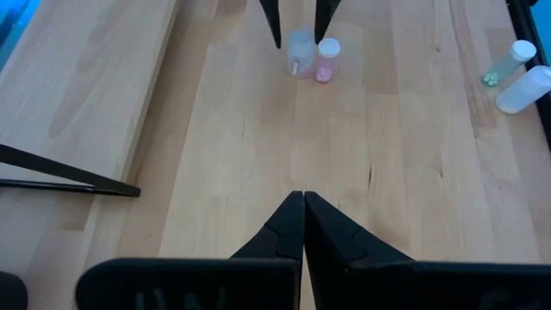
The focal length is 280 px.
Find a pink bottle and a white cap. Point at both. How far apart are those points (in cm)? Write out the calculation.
Pink bottle: pixel (330, 46), depth ≈ 34.1 cm
White cap: pixel (523, 51), depth ≈ 33.7 cm
Offset across the image ≈ 23.6 cm
Depth offset = 34.1 - 33.7 = 0.4 cm
Total distance = √(offset across the image² + depth offset²) = √(23.6² + 0.4²) = 23.6 cm
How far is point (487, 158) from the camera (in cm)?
35.3
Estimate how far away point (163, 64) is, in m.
0.411
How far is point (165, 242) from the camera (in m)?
0.318
